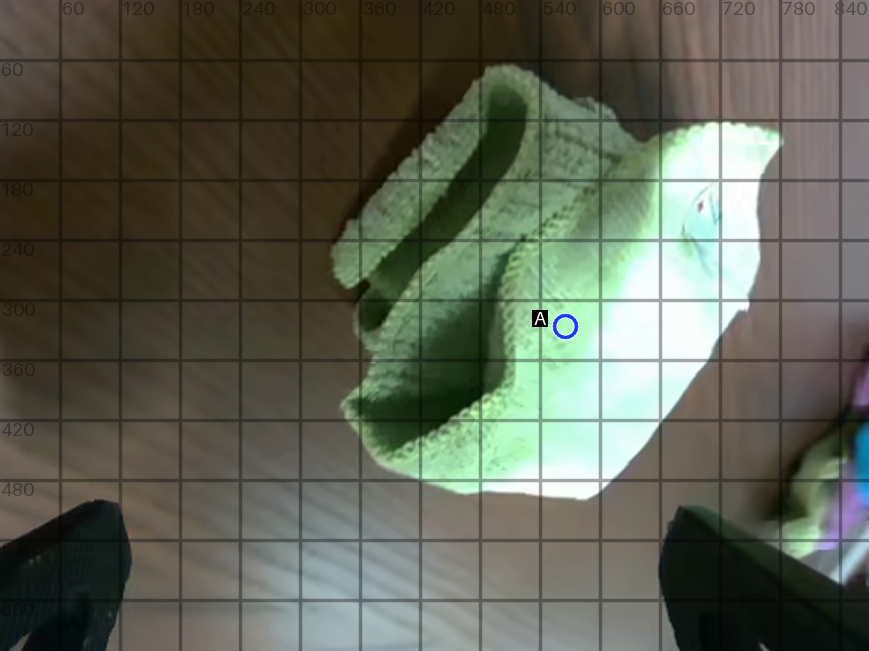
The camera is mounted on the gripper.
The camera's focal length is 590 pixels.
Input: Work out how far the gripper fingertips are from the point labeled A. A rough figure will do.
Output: Around 7 cm
